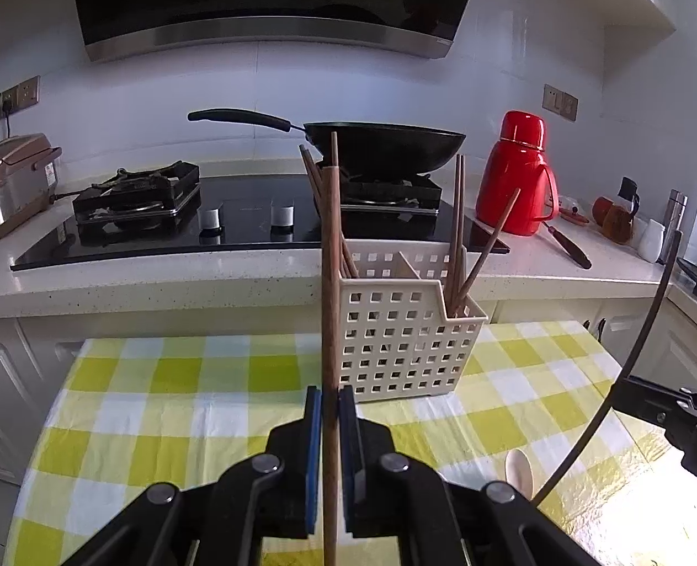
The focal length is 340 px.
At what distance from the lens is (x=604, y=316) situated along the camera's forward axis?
1.904ft

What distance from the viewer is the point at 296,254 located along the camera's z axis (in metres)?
0.414

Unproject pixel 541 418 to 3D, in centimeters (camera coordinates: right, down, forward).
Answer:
(22.9, 15.2, 32.9)

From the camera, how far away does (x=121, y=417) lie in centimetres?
27.2

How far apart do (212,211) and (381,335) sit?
0.931ft

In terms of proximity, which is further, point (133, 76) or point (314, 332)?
point (133, 76)

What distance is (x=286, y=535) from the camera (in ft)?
0.199

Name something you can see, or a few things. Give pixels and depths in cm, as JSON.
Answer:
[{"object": "crinkled yellow-checked cloth", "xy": [155, 437], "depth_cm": 26.3}]

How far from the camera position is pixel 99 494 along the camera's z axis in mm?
193

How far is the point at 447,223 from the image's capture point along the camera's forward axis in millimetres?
577

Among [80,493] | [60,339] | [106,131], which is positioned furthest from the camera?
[106,131]

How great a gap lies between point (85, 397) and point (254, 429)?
207 millimetres

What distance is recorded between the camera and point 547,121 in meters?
0.930

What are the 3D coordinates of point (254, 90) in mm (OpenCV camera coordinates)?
(-233, -505, 758)

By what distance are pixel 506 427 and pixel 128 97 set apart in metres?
1.064

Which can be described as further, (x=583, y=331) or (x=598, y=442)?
(x=583, y=331)

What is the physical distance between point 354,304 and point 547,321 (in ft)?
1.405

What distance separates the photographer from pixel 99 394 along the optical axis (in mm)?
292
